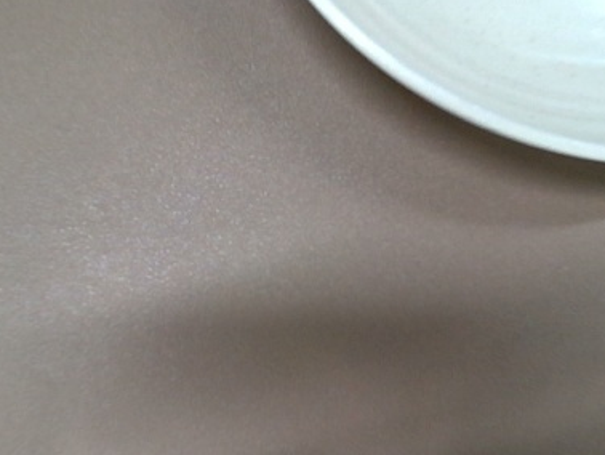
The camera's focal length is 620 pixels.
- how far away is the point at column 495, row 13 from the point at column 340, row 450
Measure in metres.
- Around 0.116 meters, point to point.
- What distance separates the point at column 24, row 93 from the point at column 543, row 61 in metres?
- Close to 0.130 meters.
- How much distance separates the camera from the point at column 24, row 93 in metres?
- Close to 0.158 meters.
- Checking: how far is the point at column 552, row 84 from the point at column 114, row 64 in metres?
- Roughly 0.109 meters in a straight line.
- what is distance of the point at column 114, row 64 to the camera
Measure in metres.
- 0.159 meters, roughly.
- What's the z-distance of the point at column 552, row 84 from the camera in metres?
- The point at column 552, row 84 sits about 0.156 meters away.
